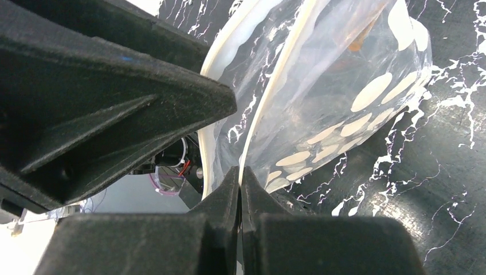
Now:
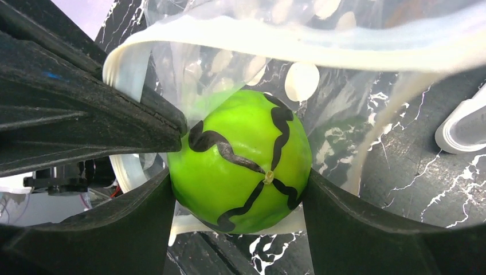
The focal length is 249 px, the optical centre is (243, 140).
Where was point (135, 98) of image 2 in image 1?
moved
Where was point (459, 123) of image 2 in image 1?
out of view
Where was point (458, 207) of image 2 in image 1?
out of view
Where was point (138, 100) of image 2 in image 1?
moved
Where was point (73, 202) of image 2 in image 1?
[144, 184]
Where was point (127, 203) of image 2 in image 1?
on the gripper
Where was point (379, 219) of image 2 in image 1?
on the gripper
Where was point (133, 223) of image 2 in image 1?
on the gripper
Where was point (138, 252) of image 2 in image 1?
on the gripper
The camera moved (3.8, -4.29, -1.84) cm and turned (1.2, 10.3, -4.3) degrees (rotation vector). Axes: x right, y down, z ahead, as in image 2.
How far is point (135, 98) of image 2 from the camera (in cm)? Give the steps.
In image 1: it moved, so can't triangulate
Estimated depth ~ 9.2 cm
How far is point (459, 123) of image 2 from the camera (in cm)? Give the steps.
In image 1: out of view, so can't triangulate
Estimated depth ~ 21.4 cm
